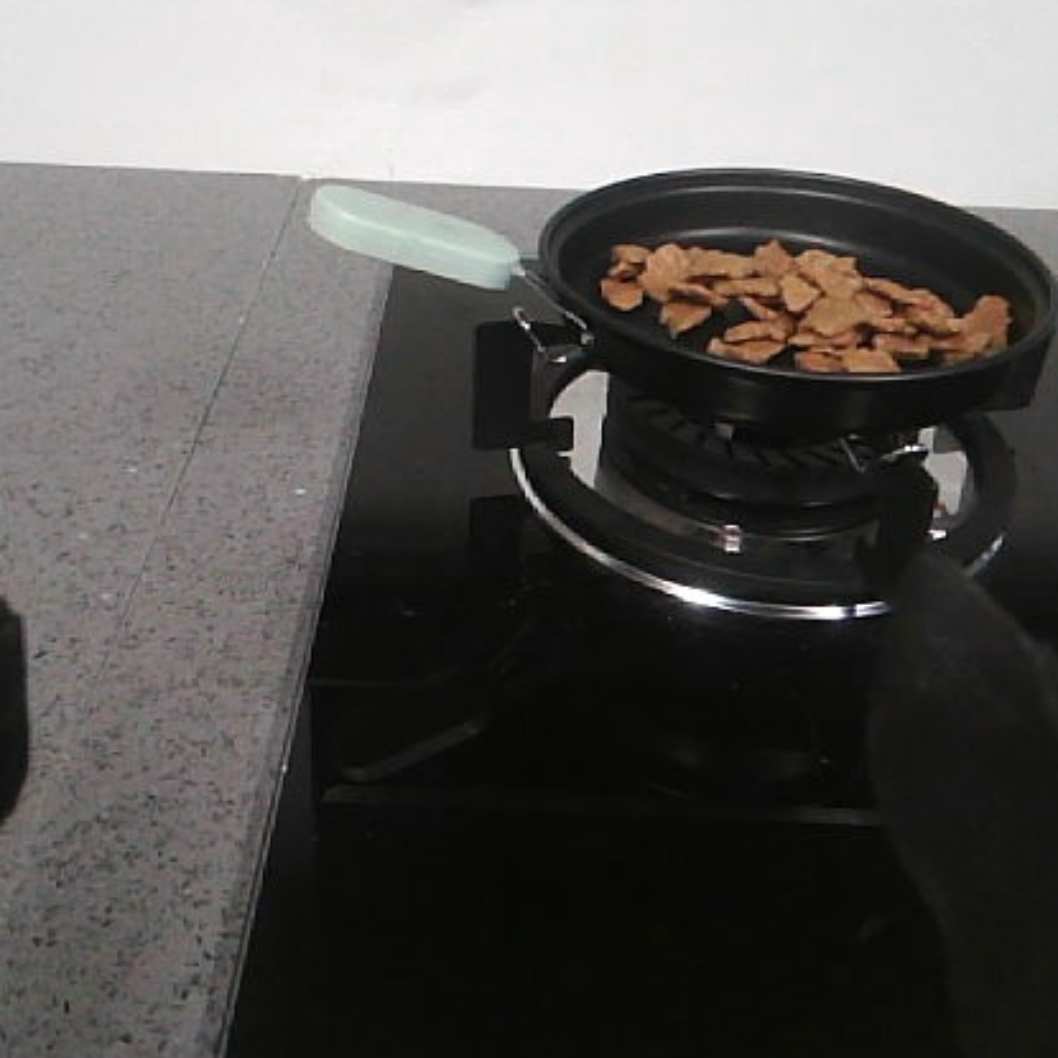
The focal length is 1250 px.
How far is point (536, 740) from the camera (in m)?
0.34
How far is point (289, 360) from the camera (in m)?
0.52
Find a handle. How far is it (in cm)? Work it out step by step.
Position in the image: (409, 235)
Edges: (309, 206), (525, 269)
Size in pixels = sqrt((525 - 309)^2 + (269 - 206)^2) = 225 px
Real size ≈ 6.7 cm
Depth = focal length * real size / size in pixels = 1250 * 6.7 / 225 = 37.2 cm
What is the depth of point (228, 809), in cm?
32.7
